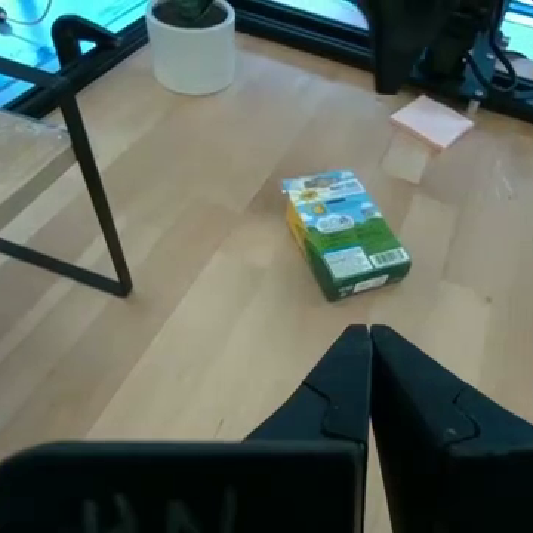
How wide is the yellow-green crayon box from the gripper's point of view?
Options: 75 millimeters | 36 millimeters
75 millimeters
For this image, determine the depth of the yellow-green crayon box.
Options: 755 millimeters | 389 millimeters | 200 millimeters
389 millimeters
